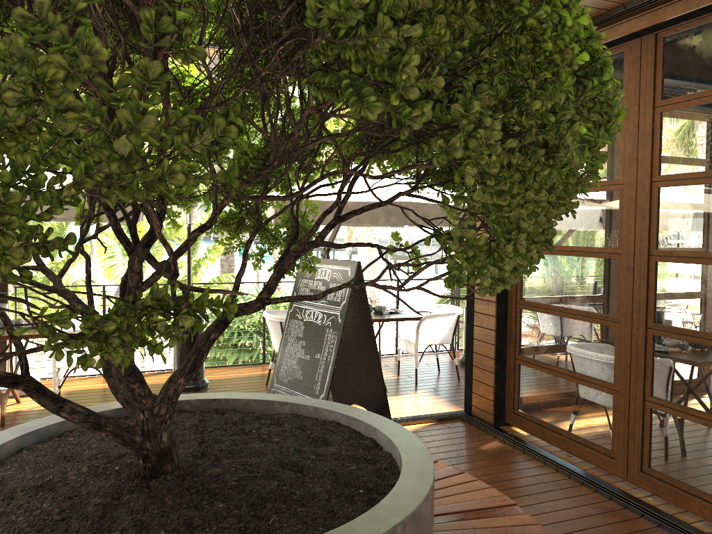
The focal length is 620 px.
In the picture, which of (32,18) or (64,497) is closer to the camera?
(32,18)

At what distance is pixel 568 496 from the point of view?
12.4 ft

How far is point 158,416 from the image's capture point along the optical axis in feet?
6.27

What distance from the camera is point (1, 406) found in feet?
16.5

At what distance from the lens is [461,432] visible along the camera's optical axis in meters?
4.98

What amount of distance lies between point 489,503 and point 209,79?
1.99 metres

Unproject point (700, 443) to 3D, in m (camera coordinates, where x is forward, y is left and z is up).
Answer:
(3.48, -1.95, -1.06)

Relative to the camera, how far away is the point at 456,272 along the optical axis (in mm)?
1213

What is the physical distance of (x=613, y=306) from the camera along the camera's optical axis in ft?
13.4

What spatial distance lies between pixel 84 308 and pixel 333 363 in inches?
96.3

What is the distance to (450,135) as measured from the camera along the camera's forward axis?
43.1 inches

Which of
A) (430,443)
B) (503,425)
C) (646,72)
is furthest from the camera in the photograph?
(503,425)

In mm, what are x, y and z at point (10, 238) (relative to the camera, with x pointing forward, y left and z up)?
(809, 453, 22)

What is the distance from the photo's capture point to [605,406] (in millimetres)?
4142

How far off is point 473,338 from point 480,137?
461 cm

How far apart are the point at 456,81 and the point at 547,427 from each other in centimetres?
329

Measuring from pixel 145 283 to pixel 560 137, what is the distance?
3.25ft

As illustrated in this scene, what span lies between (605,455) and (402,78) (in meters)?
4.00

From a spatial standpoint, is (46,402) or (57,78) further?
(46,402)

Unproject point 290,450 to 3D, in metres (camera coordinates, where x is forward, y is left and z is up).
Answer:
(2.17, 0.23, -0.69)

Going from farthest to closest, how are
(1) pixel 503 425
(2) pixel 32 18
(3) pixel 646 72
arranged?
(1) pixel 503 425, (3) pixel 646 72, (2) pixel 32 18

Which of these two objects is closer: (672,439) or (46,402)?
(46,402)

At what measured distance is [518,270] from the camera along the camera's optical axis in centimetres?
135
